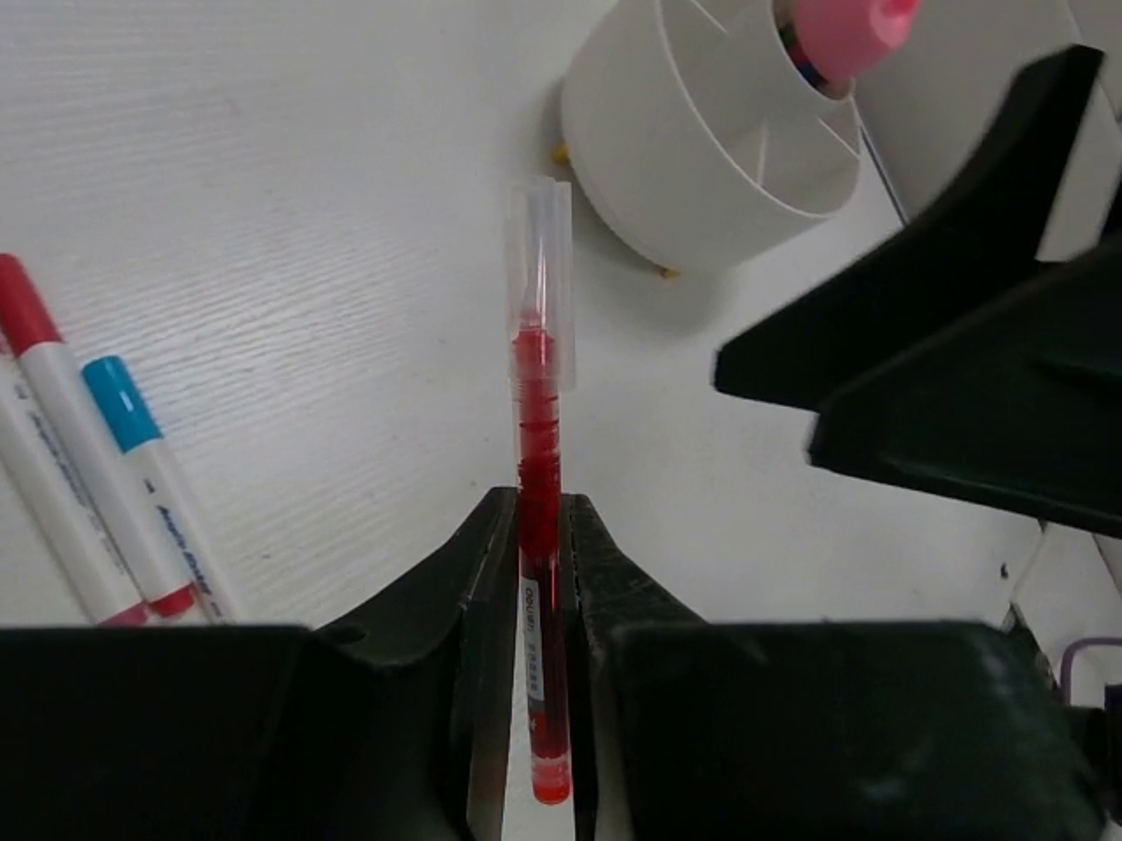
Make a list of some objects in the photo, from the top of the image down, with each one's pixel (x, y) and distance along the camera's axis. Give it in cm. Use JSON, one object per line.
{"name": "pink object", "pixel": [840, 39], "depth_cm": 28.2}
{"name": "white pen holder", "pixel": [691, 130], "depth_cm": 28.8}
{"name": "white marker", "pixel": [127, 414], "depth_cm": 21.5}
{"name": "white marker", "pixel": [34, 458], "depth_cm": 19.8}
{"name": "white marker", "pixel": [155, 565], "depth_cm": 20.9}

